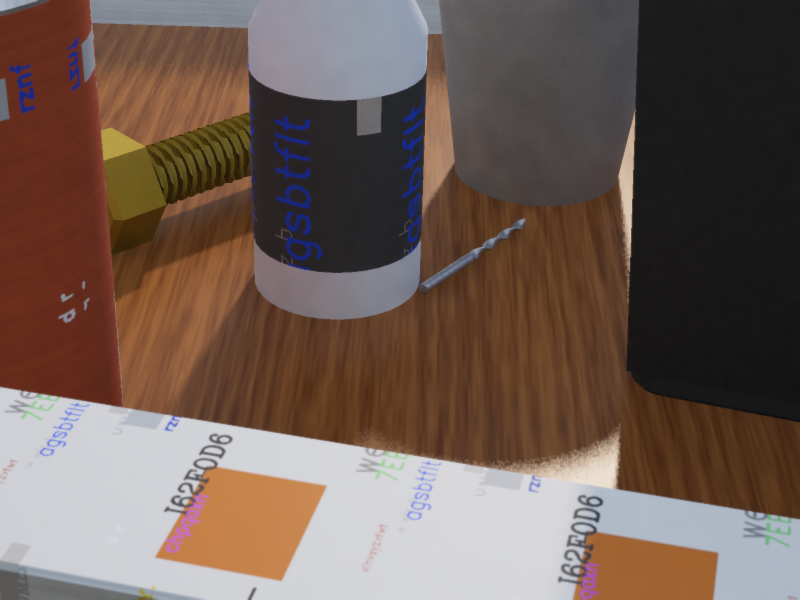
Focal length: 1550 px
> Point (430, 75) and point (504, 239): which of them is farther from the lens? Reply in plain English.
Of point (430, 75) and point (504, 239), the more distant from the viewpoint is point (430, 75).
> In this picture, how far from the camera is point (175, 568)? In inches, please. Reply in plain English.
Measured from the camera, point (175, 568) is 8.1 inches away.
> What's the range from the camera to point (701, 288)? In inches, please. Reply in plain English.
In camera coordinates, point (701, 288) has a depth of 14.4 inches.
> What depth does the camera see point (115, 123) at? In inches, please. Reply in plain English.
Point (115, 123) sits 21.4 inches from the camera.
